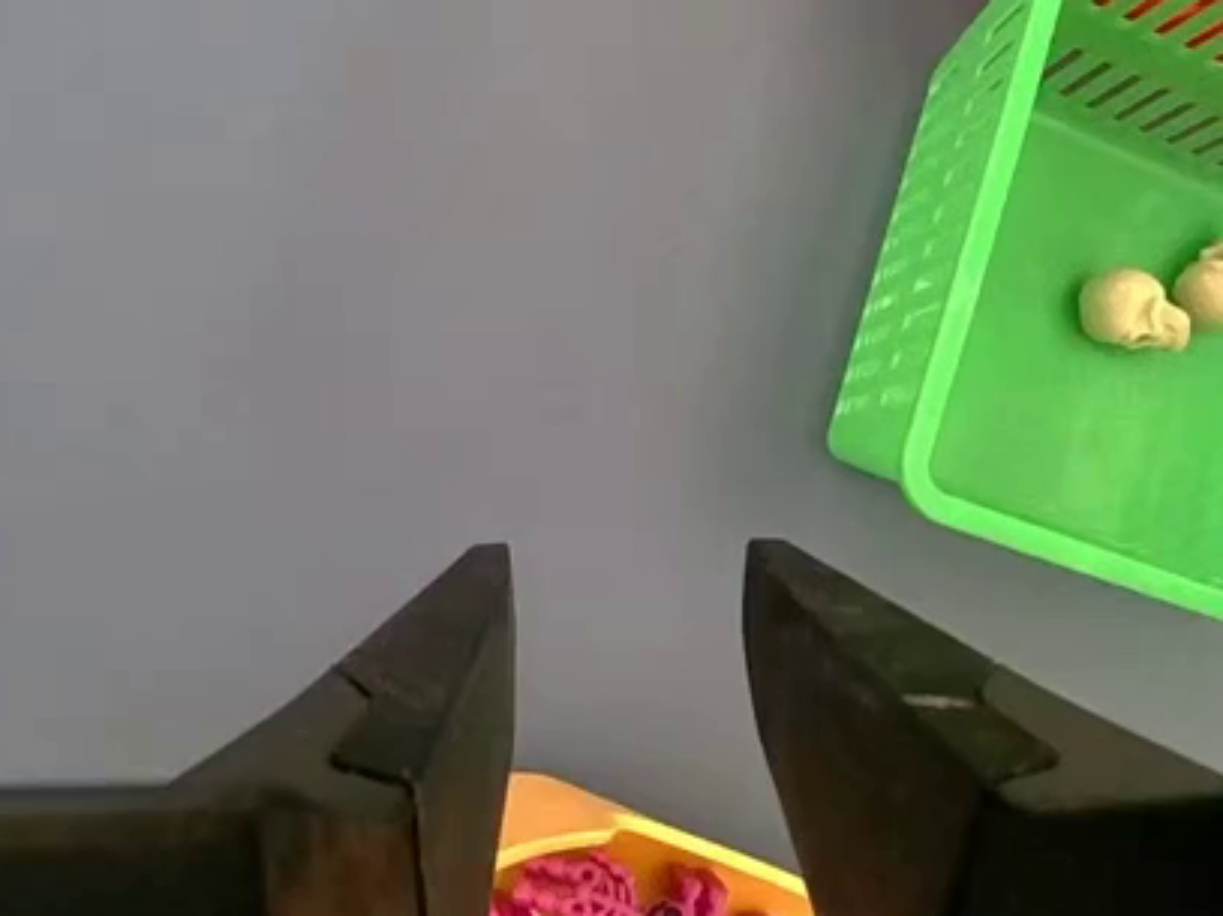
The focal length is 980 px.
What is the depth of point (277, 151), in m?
0.186
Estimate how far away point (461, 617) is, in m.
0.085
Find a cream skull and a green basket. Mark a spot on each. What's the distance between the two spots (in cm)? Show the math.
Cream skull: at (1128, 319), depth ~ 20.3 cm
Green basket: at (1194, 82), depth ~ 19.3 cm
Gap across the image ~ 4.7 cm
Depth gap = 20.3 - 19.3 = 1.0 cm
Straight-line distance = sqrt(gap across the image**2 + depth gap**2) = sqrt(4.7**2 + 1.0**2) = 4.8 cm
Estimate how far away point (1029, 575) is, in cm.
21.5
